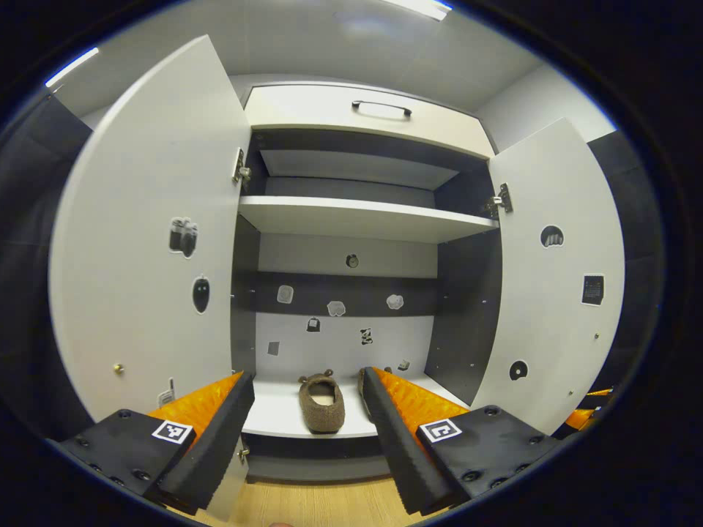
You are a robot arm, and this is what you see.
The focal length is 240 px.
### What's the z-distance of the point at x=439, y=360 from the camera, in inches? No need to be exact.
24 in

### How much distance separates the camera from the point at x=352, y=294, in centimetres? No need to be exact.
65 cm

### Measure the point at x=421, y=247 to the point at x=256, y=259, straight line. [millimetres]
490 mm

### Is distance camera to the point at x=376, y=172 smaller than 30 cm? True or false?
False

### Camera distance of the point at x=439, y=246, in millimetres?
686 mm

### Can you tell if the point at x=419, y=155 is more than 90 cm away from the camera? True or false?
False

